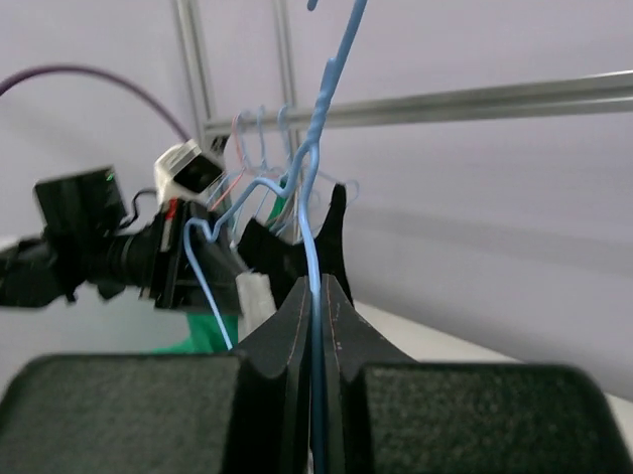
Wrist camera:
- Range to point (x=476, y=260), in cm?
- Around 81.2 cm.
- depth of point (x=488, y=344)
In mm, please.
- Around 835 mm.
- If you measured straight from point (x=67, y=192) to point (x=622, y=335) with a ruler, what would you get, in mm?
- Around 820 mm.
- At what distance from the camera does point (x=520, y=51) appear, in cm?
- Around 63.6 cm.
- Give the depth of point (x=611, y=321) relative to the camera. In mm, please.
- Around 655 mm.
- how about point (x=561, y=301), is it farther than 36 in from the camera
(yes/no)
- No.
